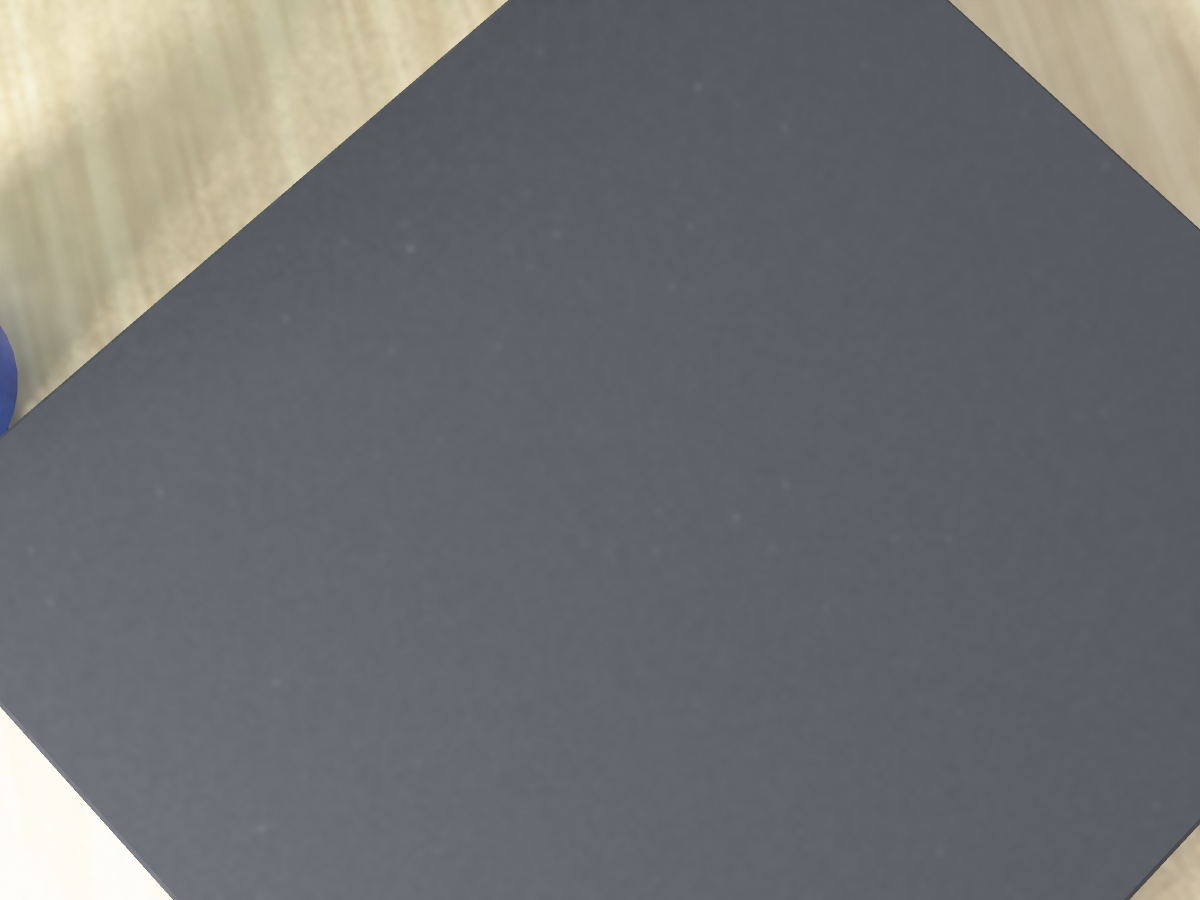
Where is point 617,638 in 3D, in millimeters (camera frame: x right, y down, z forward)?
(3, 32, 331)

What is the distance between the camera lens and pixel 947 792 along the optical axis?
1.068 ft

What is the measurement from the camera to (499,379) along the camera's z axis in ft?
1.12

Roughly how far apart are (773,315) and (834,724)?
7.3 centimetres

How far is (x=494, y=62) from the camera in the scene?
35.7 cm

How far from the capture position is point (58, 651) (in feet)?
1.07

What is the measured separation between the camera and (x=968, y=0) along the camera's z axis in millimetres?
426

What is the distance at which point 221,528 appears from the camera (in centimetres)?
33.4

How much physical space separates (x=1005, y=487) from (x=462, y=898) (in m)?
0.12

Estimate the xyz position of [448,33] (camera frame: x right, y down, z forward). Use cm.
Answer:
(-3.3, -9.1, 42.1)

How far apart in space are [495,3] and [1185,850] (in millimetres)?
228

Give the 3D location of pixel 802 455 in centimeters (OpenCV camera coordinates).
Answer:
(3.6, 0.1, 34.0)

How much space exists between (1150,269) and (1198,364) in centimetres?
1.9

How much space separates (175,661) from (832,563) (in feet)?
0.37

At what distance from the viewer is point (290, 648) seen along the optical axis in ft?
1.08

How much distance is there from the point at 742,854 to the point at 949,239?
0.12 metres

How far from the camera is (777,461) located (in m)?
0.34

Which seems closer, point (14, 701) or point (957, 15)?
point (14, 701)

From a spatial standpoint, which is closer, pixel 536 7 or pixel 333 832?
pixel 333 832

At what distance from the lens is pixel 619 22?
36.0 centimetres

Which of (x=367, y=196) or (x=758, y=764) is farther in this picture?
(x=367, y=196)
